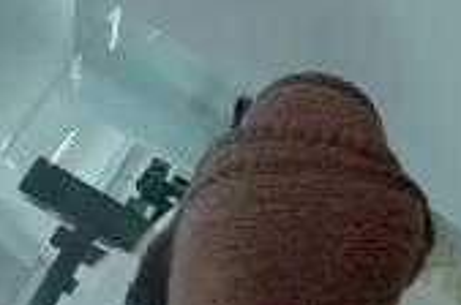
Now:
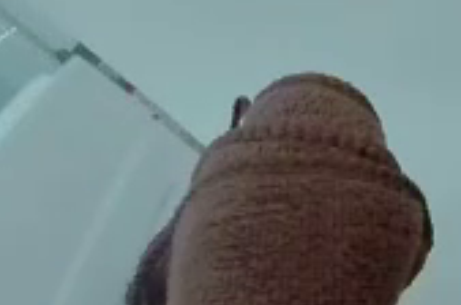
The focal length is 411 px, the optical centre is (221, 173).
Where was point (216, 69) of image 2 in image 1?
[415, 111]
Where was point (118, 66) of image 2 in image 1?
hidden
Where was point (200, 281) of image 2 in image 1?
on the gripper
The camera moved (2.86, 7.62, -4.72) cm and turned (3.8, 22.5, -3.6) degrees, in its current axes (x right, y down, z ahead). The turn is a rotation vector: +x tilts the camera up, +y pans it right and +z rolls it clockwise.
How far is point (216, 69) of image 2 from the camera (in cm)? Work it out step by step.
Same point in image 1: (415, 111)
Lens distortion: too large to triangulate
Depth ~ 37.3 cm
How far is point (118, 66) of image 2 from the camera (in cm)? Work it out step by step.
Same point in image 1: hidden, so can't triangulate
Depth ~ 40.1 cm
